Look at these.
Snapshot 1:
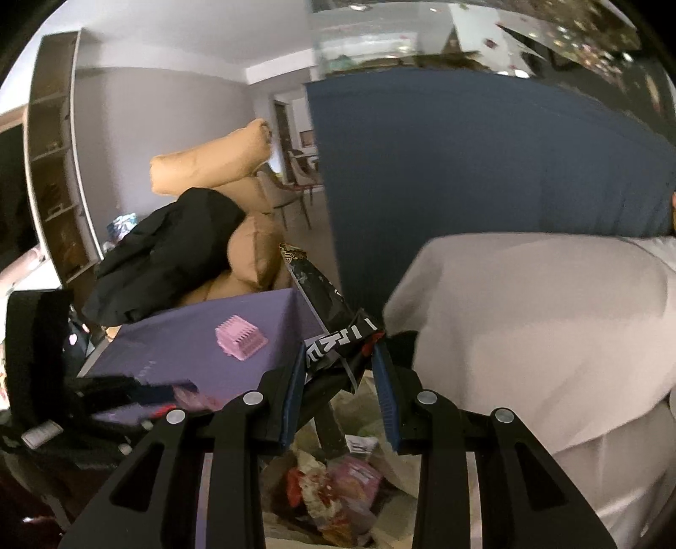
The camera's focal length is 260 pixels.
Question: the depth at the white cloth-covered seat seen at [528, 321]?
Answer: Estimated at 172 mm.

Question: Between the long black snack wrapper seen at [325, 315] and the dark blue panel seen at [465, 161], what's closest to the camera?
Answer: The long black snack wrapper is closer to the camera.

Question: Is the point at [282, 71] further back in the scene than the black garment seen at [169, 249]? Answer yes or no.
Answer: yes

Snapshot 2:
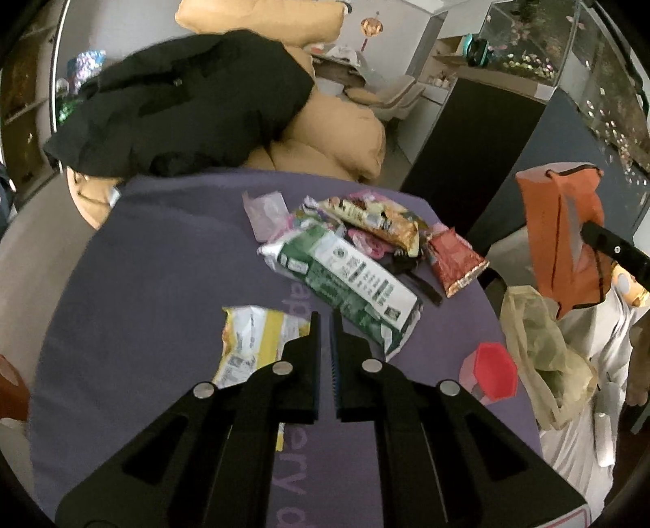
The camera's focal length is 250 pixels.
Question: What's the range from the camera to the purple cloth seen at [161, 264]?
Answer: Roughly 217 mm from the viewpoint.

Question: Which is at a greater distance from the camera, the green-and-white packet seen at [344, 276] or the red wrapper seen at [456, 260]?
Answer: The red wrapper is further.

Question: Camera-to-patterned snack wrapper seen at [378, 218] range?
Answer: 292 mm or so.

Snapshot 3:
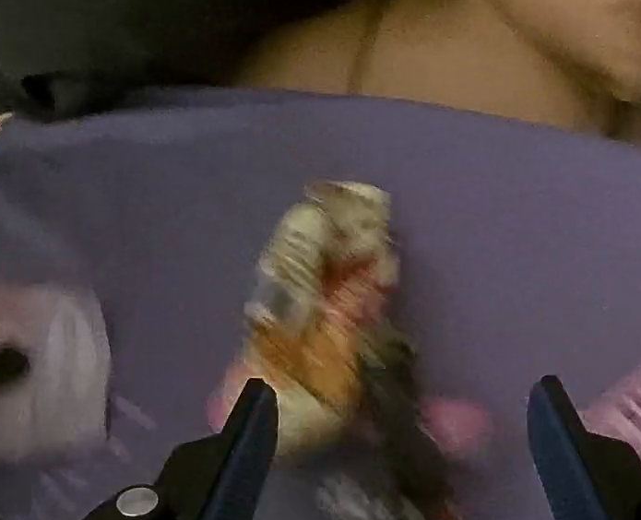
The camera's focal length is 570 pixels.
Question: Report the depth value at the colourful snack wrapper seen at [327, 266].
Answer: The colourful snack wrapper seen at [327, 266] sits about 211 mm away.

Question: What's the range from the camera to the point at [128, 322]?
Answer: Roughly 254 mm from the viewpoint.

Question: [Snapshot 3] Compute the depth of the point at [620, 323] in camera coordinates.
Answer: Somewhere near 203 mm.

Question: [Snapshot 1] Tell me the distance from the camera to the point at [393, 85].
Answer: The camera is 291 mm from the point at [393, 85].

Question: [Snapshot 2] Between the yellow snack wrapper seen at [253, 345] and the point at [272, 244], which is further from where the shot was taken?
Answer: The point at [272, 244], by depth.

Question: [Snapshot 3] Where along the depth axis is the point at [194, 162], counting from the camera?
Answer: The depth is 317 mm.

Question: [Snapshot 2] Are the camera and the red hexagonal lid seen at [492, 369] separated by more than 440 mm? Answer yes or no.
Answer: no

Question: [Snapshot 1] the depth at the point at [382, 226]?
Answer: Maybe 412 mm.

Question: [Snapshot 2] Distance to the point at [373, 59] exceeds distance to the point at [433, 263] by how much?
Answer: Something like 2686 mm.

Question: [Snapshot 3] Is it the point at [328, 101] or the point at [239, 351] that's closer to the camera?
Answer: That's the point at [239, 351].

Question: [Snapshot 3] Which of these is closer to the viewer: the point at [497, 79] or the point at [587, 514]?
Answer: The point at [587, 514] is the nearer one.

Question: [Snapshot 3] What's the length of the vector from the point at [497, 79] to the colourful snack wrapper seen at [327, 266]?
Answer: I get 229 mm.

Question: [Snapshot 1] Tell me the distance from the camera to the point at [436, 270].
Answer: I'd say 317 mm.

